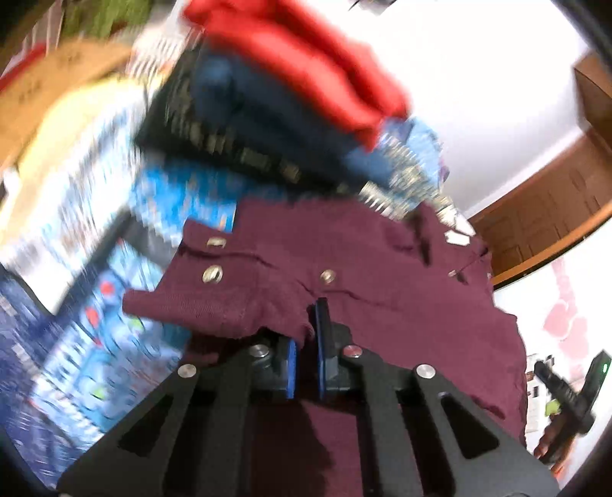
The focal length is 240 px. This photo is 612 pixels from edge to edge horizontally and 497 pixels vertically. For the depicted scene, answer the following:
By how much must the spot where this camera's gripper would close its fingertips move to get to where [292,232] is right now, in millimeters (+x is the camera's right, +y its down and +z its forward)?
(-13, -49, 99)

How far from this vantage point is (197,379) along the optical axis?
6.1 cm

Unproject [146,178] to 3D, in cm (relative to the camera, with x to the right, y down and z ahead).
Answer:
(-16.8, -7.2, 19.7)

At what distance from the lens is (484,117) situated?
116.4cm

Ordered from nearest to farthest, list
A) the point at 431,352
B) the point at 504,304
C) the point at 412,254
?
the point at 431,352 → the point at 412,254 → the point at 504,304

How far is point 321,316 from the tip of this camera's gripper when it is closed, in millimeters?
29

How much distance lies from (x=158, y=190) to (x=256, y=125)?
11.9 cm

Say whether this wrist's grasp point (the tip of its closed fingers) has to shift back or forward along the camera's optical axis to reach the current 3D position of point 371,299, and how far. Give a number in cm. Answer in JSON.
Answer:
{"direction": "forward", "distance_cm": 6.5}

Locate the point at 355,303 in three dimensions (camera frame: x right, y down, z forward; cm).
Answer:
(4.0, 4.7, 18.9)

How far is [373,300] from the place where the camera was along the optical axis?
195 millimetres

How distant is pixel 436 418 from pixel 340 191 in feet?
0.938

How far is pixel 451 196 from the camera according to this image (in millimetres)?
1926

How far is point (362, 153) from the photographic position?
0.236 meters

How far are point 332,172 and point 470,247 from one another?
0.281 metres

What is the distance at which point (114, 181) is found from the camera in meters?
0.173

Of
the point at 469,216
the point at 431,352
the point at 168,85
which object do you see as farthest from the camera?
the point at 469,216

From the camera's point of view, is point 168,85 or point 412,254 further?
point 412,254

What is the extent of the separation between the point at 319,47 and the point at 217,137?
136 millimetres

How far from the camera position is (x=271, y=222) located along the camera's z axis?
0.231 metres

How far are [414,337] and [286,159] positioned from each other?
0.214 m

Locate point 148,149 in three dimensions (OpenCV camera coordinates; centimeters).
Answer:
(-18.4, -11.4, 21.2)

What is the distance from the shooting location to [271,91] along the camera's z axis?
14.4 cm

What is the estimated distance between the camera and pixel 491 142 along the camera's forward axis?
132.3 centimetres

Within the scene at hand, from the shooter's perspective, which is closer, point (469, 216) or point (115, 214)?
point (115, 214)

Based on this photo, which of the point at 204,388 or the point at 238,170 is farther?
the point at 238,170

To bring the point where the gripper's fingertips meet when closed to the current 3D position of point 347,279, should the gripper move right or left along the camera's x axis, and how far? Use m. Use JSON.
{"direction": "right", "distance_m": 0.036}

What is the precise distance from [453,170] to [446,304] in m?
1.948
